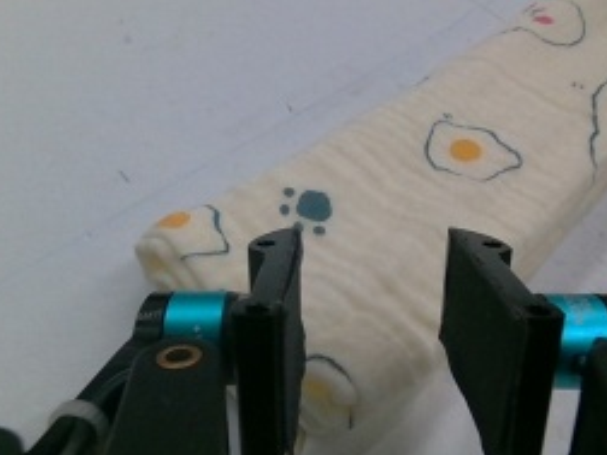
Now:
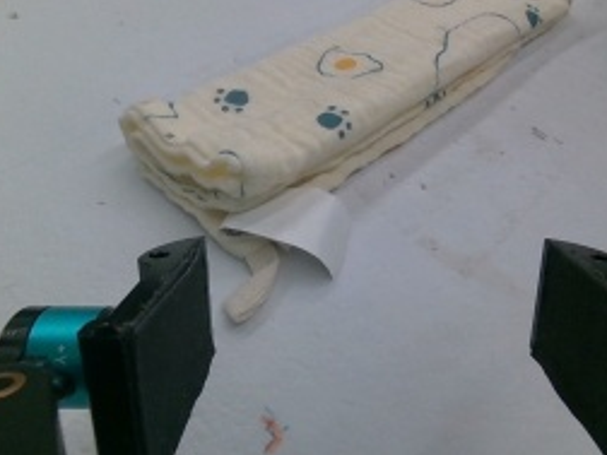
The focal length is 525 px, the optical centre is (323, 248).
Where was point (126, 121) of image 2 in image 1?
[147, 254]
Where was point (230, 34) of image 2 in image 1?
[280, 66]
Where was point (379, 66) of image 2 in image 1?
[516, 159]
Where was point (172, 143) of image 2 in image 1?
hidden
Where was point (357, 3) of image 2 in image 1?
[443, 22]
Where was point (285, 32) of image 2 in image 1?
[354, 65]
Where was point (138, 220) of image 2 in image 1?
hidden
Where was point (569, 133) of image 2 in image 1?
out of view
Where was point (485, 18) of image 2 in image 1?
out of view
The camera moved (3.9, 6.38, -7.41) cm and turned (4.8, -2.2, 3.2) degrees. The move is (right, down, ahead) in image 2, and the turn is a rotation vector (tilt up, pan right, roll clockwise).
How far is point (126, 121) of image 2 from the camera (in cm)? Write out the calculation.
Match in image 1: (147, 254)
Lens distortion: small
Without the rotation = (147, 254) rotated by (-4.8, 2.2, -3.2) degrees = (170, 307)
Disparity in y = 307 - 121 = 186 px
Pixels from centre = 307 - 248 = 59 px
Depth = (focal length * move down - pixels from centre * move ahead) / disparity = (525 * 6.38 - 59 * (-7.41)) / 186 = (3349.5 - (-437.19)) / 186 = 3786.69 / 186 = 20.4 cm
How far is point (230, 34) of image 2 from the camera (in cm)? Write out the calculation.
Match in image 1: (280, 66)
Lens distortion: small
Without the rotation = (280, 66) rotated by (-4.8, 2.2, -3.2) degrees = (292, 116)
Disparity in y = 116 - 34 = 82 px
Pixels from centre = 116 - 248 = -132 px
Depth = (focal length * move down - pixels from centre * move ahead) / disparity = (525 * 6.38 - (-132) * (-7.41)) / 82 = (3349.5 - 978.12) / 82 = 2371.38 / 82 = 28.9 cm
